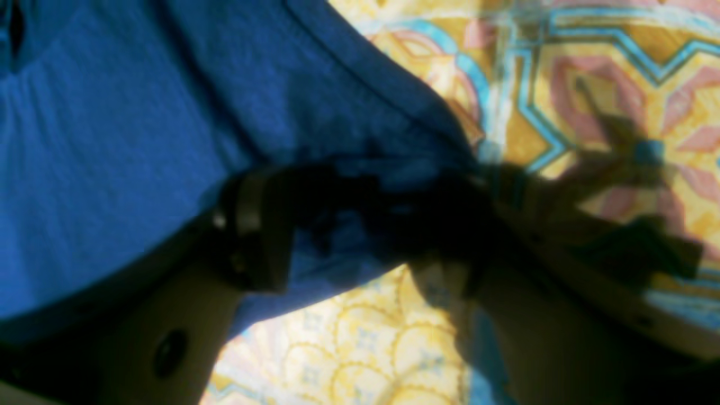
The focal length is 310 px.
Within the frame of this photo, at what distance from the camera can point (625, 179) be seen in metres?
0.091

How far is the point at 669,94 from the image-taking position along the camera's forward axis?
85mm

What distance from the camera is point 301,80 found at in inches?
4.32

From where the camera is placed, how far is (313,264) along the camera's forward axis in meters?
0.117

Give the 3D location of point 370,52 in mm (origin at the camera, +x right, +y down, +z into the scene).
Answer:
(3, -51, 105)

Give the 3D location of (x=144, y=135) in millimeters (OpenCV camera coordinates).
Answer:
(-106, -33, 151)

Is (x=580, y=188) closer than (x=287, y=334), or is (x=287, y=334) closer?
(x=580, y=188)

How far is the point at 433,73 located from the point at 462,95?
13mm

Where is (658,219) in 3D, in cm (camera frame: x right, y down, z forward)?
(8.8, 0.5, 9.0)

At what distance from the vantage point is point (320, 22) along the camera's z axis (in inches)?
4.23

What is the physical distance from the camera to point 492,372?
0.118m

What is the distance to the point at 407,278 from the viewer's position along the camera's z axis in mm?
120

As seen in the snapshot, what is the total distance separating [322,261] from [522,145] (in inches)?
3.15

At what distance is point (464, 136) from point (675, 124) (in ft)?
0.187

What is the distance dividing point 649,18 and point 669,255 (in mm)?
68

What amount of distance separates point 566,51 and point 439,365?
0.121m

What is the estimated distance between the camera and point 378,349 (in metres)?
0.135

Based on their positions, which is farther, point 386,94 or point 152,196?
point 152,196

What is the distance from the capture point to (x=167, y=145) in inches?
5.78

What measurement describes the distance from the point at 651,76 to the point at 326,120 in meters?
0.097

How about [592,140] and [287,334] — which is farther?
[287,334]
